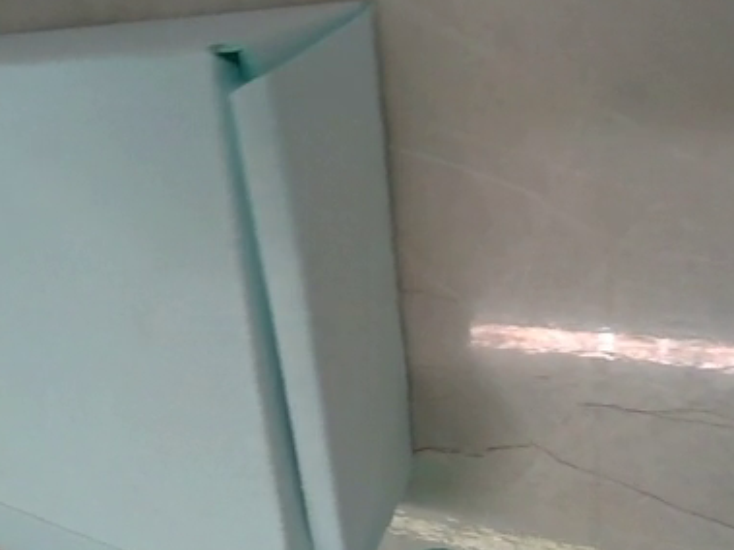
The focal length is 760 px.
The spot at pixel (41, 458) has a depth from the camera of 16 cm.
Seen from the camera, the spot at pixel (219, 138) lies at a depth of 10 cm.
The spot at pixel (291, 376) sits 12 cm from the camera.
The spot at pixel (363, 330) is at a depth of 14 cm.
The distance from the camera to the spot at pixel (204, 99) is 10 cm.
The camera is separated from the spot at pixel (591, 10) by 12 cm.
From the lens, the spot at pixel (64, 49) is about 12 cm away.
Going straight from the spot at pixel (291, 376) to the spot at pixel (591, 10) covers 7 cm.
